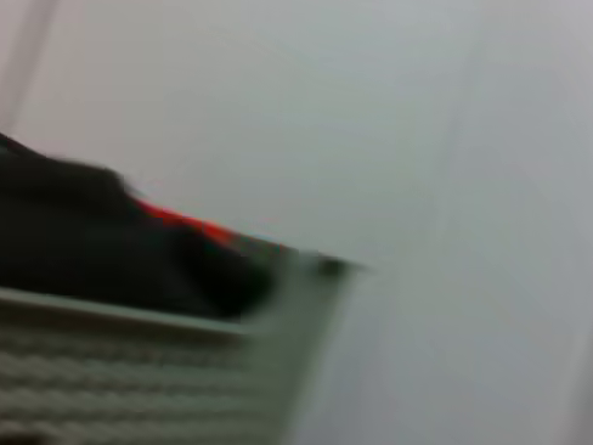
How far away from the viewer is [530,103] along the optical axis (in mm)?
728

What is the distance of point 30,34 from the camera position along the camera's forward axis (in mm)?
456

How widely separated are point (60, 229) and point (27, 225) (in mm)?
11

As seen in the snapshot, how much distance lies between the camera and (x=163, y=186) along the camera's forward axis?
0.520m

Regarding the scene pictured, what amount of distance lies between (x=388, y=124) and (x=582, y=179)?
28.1 cm

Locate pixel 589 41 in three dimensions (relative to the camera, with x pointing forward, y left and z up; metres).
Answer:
(0.763, -0.300, 0.185)

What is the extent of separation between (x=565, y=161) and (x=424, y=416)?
0.302 metres

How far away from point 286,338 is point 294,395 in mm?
28

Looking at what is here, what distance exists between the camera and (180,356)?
0.253 metres

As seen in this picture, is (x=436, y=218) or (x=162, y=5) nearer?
(x=162, y=5)

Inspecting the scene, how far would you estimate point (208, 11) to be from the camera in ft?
1.708

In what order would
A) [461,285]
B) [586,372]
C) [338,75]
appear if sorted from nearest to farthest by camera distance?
[338,75], [461,285], [586,372]

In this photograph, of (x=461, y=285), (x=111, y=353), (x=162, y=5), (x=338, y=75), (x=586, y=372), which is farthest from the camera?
(x=586, y=372)

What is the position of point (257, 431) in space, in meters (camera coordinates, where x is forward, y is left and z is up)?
(0.290, 0.016, -0.082)

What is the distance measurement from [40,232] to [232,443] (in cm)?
11.3

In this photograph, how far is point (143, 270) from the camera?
0.237 metres

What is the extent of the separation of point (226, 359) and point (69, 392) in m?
0.062

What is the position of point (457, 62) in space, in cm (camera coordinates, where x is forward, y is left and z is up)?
(66.5, -14.4, 14.3)

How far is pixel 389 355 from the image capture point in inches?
26.57

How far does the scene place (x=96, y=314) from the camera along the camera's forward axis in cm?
22.3

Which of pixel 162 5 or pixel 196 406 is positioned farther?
pixel 162 5

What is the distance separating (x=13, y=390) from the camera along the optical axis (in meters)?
0.211

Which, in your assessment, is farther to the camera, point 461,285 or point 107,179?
point 461,285
